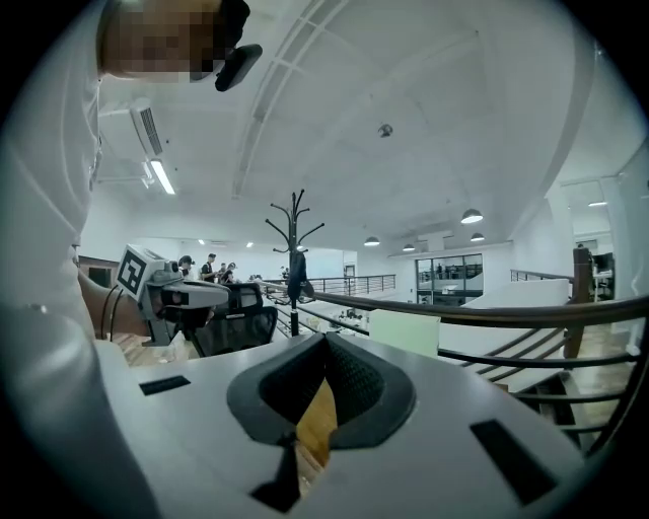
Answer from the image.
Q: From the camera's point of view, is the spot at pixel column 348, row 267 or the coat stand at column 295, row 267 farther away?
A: the spot at pixel column 348, row 267
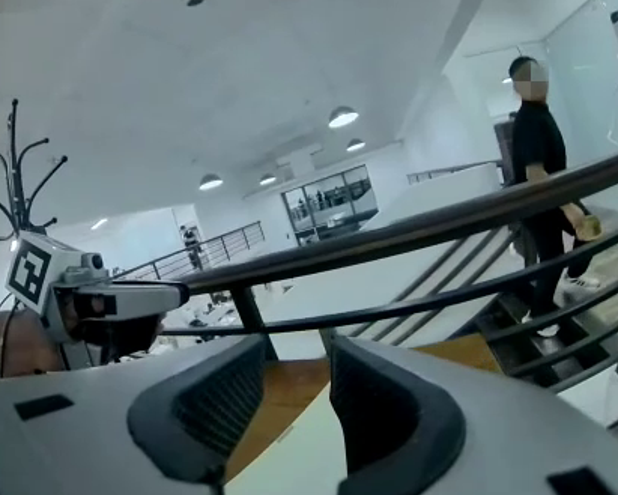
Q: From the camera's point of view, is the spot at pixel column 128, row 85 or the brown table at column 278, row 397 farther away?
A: the spot at pixel column 128, row 85
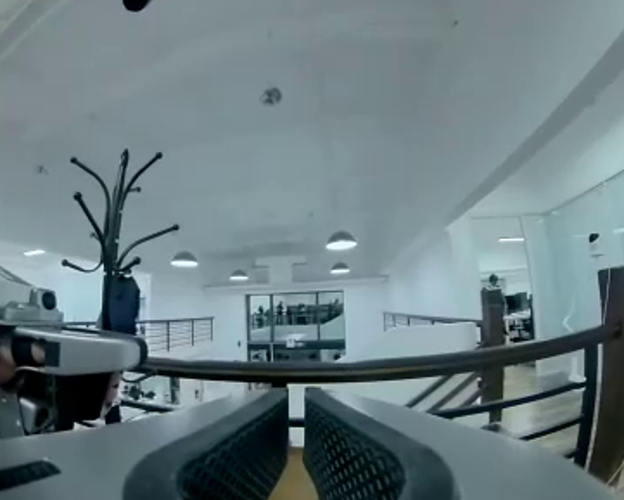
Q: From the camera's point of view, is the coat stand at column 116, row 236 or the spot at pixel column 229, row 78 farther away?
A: the spot at pixel column 229, row 78
